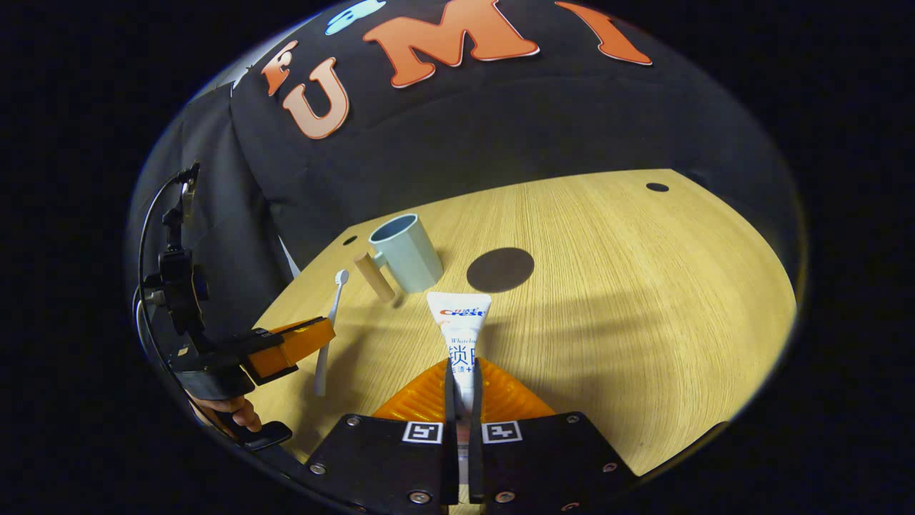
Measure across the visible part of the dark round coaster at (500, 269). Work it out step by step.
Actual span ≈ 9.4 cm
Edge pixels: (468, 279), (533, 260)
Span in the image = √((533 - 468)² + (279 - 260)²) = 68 px
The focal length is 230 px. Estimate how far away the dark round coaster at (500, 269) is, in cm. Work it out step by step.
Depth = focal length · actual span / span in the image = 230 · 9.4 / 68 = 31.8 cm
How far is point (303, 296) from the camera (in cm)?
46.9
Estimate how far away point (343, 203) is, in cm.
71.1
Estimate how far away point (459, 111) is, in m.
0.409
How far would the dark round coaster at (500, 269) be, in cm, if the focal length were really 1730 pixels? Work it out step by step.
Depth = focal length · actual span / span in the image = 1730 · 9.4 / 68 = 239.1 cm
